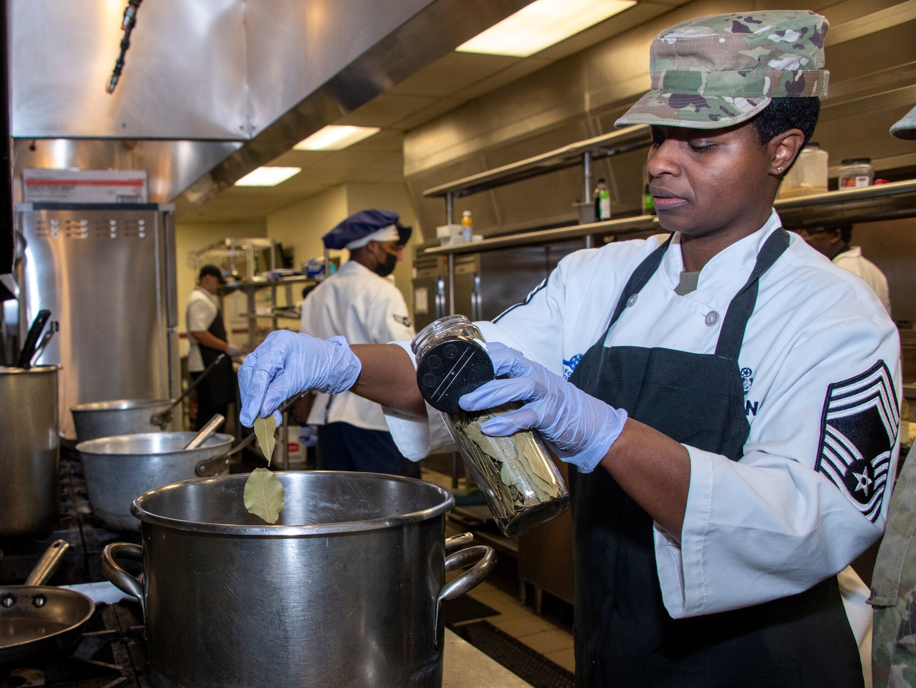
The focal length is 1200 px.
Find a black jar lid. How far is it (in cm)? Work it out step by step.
Pixel: (452, 372)
Opposite edges: (423, 396), (484, 349)
Apparent size = √((484 − 423)² + (396 − 349)²) = 77 px
Physical size ≈ 7.8 cm
Distance from the camera = focal length × physical size / apparent size = 1200 × 7.8 / 77 = 121.6 cm
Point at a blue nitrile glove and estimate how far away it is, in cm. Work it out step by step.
Pixel: (546, 410)
Opposite edges: (491, 381), (612, 443)
Apparent size = √((612 − 491)² + (443 − 381)²) = 136 px
Physical size ≈ 14.2 cm
Distance from the camera = focal length × physical size / apparent size = 1200 × 14.2 / 136 = 125.3 cm
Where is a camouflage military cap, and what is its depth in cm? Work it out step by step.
Pixel: (731, 68)
Opposite edges: (617, 120), (822, 39)
Apparent size = √((822 − 617)² + (120 − 39)²) = 220 px
Physical size ≈ 26.0 cm
Distance from the camera = focal length × physical size / apparent size = 1200 × 26.0 / 220 = 141.8 cm
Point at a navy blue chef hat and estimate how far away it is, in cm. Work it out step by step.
Pixel: (367, 230)
Opposite edges: (321, 237), (411, 228)
Apparent size = √((411 − 321)² + (237 − 228)²) = 90 px
Physical size ≈ 29.4 cm
Distance from the camera = focal length × physical size / apparent size = 1200 × 29.4 / 90 = 392.0 cm
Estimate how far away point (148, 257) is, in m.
3.451
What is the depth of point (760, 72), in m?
1.408
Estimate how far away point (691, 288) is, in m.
1.570
